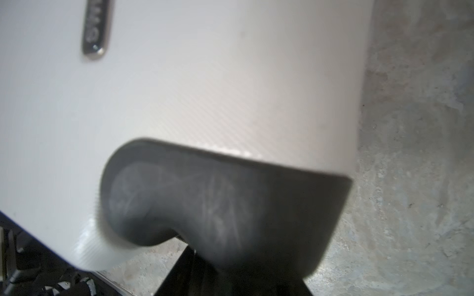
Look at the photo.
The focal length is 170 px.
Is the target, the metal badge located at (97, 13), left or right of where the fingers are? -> Left.
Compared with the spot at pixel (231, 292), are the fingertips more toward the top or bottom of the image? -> Top.
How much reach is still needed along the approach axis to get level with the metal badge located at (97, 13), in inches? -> Approx. 0.9 in.
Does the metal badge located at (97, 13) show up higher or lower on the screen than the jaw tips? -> Higher.
